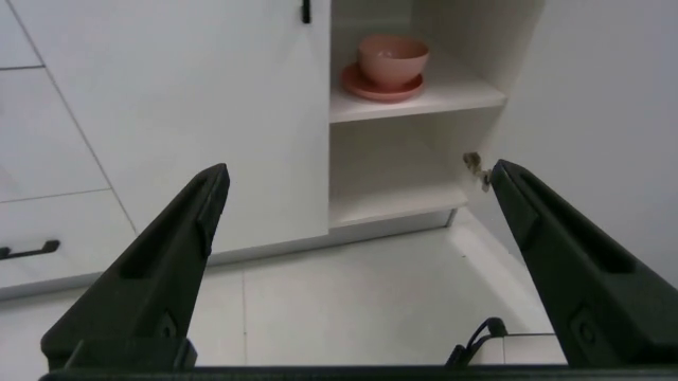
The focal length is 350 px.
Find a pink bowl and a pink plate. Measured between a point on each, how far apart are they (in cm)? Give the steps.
Pink bowl: pixel (387, 59), depth ≈ 62.8 cm
Pink plate: pixel (358, 85), depth ≈ 66.8 cm
Difference across the image ≈ 6.0 cm
Depth difference = 66.8 − 62.8 = 4.0 cm
Total distance = √(difference across the image² + depth difference²) = √(6.0² + 4.0²) = 7.2 cm
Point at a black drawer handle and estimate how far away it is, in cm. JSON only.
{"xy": [50, 247], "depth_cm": 63.4}
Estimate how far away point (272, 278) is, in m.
0.818
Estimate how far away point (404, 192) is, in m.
0.880
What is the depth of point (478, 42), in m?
0.736
